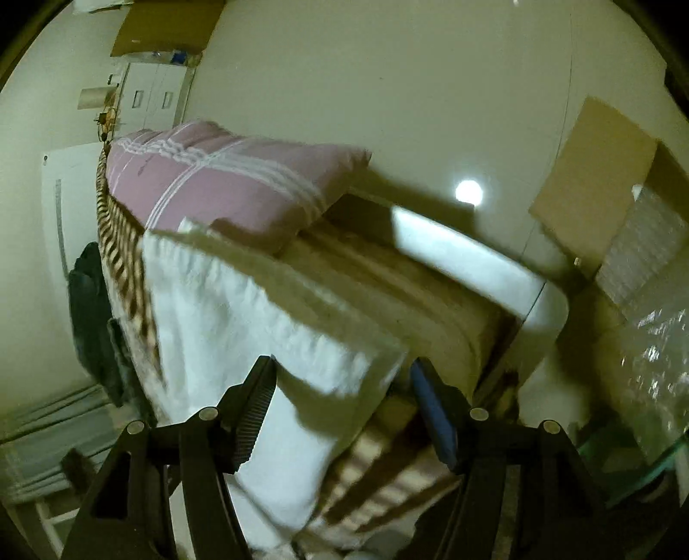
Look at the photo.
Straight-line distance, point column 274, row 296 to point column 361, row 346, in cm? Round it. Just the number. 4
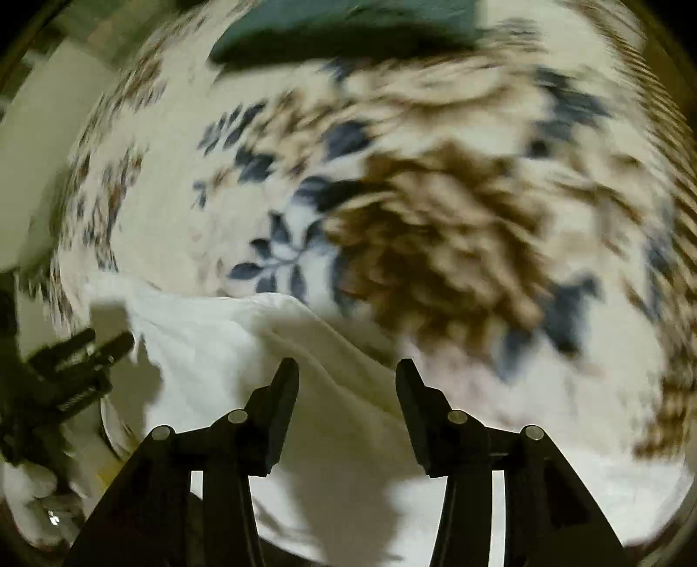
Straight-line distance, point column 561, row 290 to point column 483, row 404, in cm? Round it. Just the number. 9
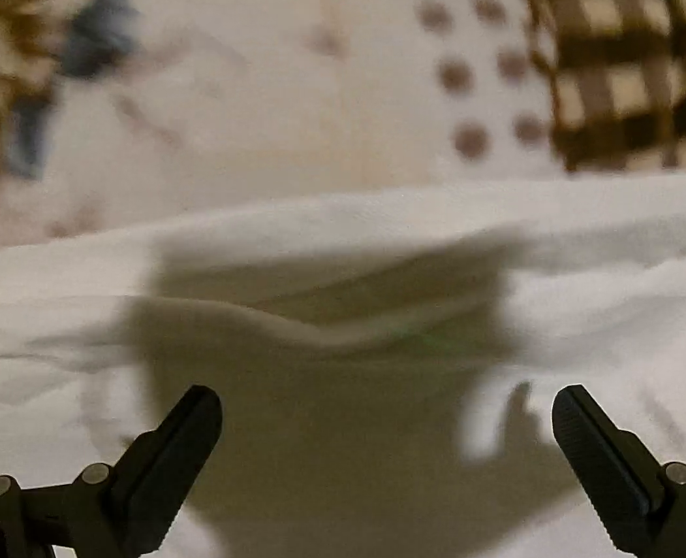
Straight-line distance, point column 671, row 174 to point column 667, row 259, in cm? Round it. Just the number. 3
